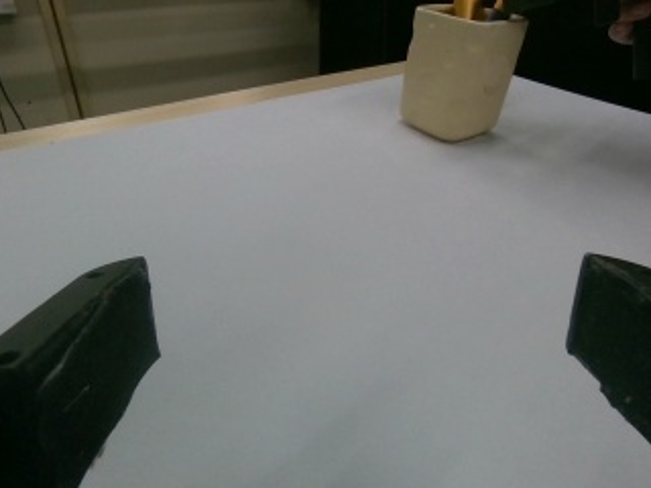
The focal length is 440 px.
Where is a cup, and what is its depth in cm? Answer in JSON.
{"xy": [462, 55], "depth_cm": 37.7}
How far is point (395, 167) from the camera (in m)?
0.38
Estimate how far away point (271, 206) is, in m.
0.32
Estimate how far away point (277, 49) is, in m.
1.72
